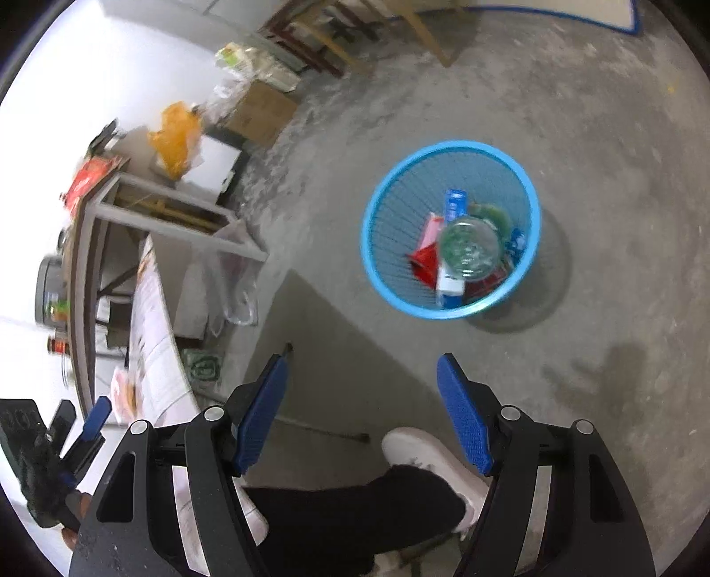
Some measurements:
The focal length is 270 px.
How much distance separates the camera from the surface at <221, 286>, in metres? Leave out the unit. 1.049
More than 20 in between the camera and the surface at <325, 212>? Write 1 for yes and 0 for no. 1
